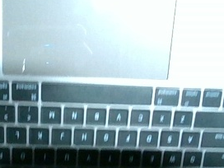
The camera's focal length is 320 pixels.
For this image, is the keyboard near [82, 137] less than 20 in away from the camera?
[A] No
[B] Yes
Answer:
[B] Yes
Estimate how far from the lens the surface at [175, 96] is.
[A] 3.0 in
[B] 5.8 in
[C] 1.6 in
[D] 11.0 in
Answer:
[D] 11.0 in
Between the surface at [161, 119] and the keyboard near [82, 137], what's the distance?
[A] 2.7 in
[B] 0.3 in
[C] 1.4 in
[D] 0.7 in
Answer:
[A] 2.7 in
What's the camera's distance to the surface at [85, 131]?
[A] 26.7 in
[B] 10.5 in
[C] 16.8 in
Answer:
[B] 10.5 in
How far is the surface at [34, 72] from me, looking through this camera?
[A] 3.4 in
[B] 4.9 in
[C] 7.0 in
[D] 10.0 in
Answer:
[D] 10.0 in
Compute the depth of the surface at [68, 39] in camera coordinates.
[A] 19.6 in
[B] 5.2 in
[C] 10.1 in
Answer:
[C] 10.1 in
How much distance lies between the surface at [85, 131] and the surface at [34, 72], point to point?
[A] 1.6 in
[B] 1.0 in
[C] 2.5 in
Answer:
[C] 2.5 in
